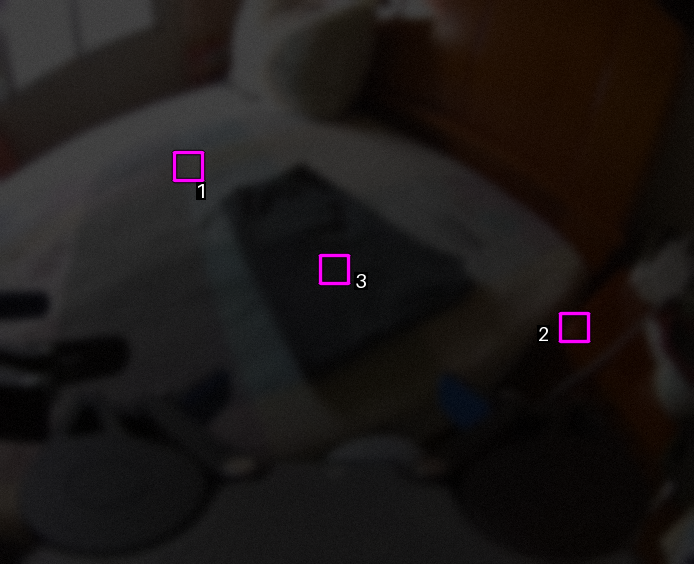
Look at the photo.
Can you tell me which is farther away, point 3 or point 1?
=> point 1
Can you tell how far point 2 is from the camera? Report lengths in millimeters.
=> 285
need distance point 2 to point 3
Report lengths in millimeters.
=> 278
